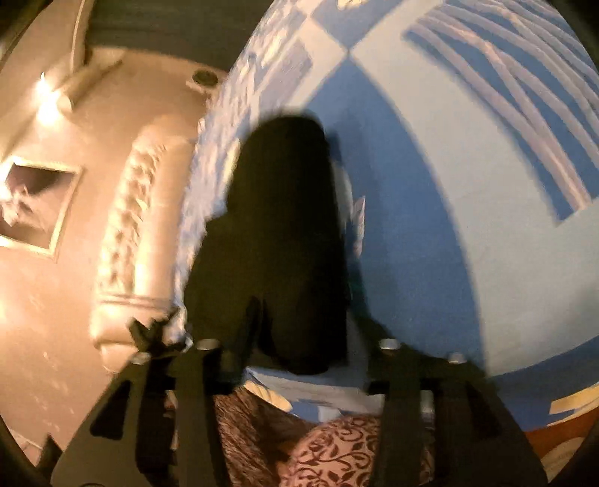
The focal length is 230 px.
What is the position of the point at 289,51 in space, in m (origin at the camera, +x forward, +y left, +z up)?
(0.327, 0.019, 0.363)

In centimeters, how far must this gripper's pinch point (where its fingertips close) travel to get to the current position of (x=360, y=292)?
3.8

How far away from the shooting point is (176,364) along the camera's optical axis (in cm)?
6.8

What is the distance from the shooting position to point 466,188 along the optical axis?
87mm

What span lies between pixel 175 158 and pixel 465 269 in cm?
190.1

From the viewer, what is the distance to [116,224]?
1.220 metres

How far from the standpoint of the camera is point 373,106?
0.474 ft

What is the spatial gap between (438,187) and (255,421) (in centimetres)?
49.4

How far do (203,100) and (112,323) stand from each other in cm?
250.2

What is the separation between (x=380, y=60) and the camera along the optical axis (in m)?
0.139

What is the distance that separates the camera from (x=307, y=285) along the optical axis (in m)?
0.113

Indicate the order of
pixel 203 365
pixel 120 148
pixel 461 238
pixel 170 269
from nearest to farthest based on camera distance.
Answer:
pixel 203 365
pixel 461 238
pixel 170 269
pixel 120 148

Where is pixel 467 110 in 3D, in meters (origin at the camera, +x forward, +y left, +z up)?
(0.083, -0.089, 0.071)

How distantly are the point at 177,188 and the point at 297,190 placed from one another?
5.304 feet

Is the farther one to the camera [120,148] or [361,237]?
[120,148]

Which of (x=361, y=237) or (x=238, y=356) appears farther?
(x=361, y=237)

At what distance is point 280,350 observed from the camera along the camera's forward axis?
0.362ft

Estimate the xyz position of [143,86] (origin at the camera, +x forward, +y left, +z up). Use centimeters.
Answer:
(186.8, 193.3, 194.5)

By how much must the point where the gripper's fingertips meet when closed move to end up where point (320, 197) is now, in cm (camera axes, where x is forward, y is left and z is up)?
(0.8, -1.1, 6.4)

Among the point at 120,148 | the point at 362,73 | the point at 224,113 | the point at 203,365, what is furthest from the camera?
the point at 120,148

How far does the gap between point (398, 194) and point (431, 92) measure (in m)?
0.071

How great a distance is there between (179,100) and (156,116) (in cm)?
39.1

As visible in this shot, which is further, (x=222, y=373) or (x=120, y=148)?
(x=120, y=148)

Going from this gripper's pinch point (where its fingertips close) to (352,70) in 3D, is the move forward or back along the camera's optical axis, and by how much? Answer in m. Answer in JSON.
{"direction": "forward", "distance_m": 0.040}

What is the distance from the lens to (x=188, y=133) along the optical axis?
1.637m

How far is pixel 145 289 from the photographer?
3.678 ft

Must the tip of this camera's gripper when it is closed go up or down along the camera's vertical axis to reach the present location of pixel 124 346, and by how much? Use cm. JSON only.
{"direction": "down", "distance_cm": 56.4}
